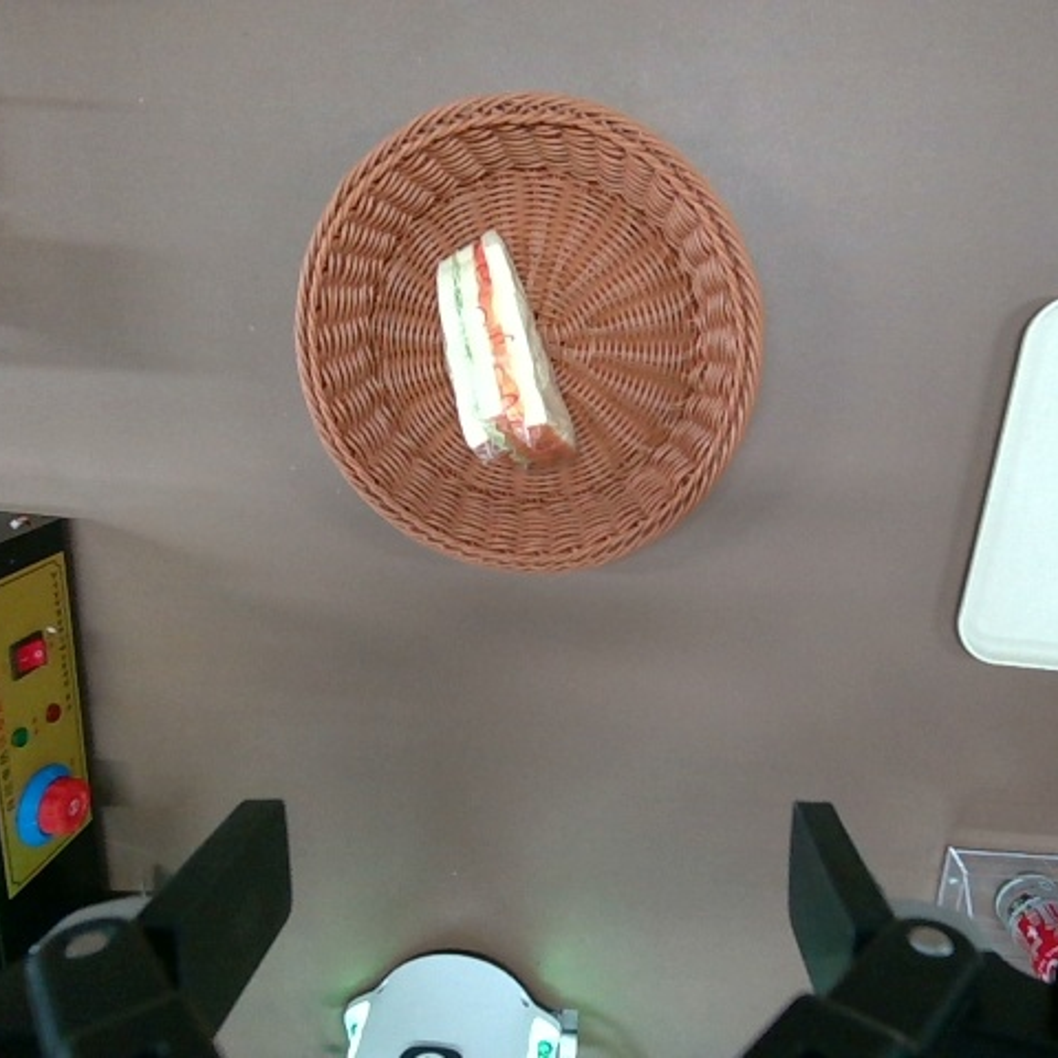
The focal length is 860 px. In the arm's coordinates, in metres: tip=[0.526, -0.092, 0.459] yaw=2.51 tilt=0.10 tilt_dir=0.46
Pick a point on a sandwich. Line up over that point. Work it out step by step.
Sandwich: at (501, 353)
Spot straight below the gripper: (617, 454)
Offset right in the picture: about -0.065 m
Offset up in the picture: about 0.073 m
Picture right, in the arm's axes = (cos(yaw), sin(yaw)) = (cos(2.51), sin(2.51)) = (-0.807, 0.590)
Picture up, in the arm's axes = (-sin(yaw), cos(yaw)) = (-0.590, -0.807)
Move = offset right * picture right + offset up * picture up = -0.065 * (-0.807, 0.590) + 0.073 * (-0.590, -0.807) = (0.009, -0.097) m
Target = tip + move = (0.526, -0.092) + (0.009, -0.097) = (0.535, -0.189) m
Length of the move = sqrt(0.009^2 + (-0.097)^2) = 0.097 m
Lined up before moving (within 0.02 m)? 0.097 >= 0.02, so no
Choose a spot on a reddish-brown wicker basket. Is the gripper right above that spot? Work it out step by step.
Reddish-brown wicker basket: at (660, 455)
Spot straight below the gripper: (617, 454)
Offset right in the picture: about 0.029 m
Offset up in the picture: about 0.000 m
Picture right, in the arm's axes = (cos(yaw), sin(yaw)) = (cos(2.51), sin(2.51)) = (-0.807, 0.590)
Picture up, in the arm's axes = (-sin(yaw), cos(yaw)) = (-0.590, -0.807)
Move = offset right * picture right + offset up * picture up = 0.029 * (-0.807, 0.590) + 0.000 * (-0.590, -0.807) = (-0.023, 0.017) m
Target = tip + move = (0.526, -0.092) + (-0.023, 0.017) = (0.503, -0.075) m
Length of the move = sqrt((-0.023)^2 + 0.017^2) = 0.029 m
Lined up (within 0.02 m)? 0.029 >= 0.02, so no
